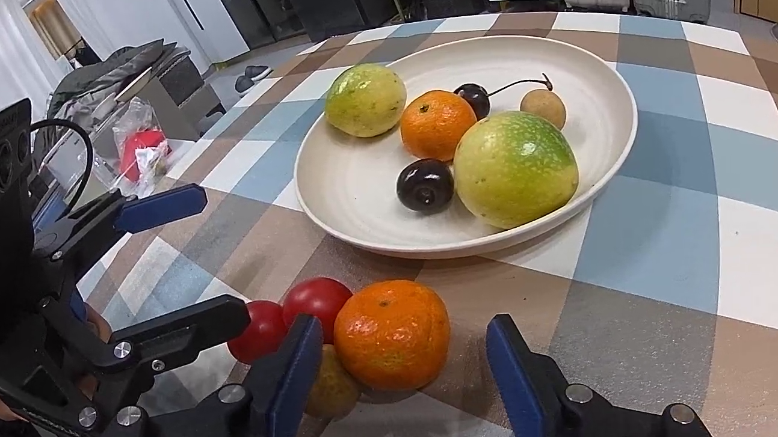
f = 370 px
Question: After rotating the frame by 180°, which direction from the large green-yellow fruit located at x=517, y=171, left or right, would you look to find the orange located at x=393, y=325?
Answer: right

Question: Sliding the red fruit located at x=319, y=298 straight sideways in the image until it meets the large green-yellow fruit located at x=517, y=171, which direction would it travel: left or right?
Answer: right

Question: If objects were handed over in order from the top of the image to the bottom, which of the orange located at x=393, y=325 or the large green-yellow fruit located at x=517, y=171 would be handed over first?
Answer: the large green-yellow fruit

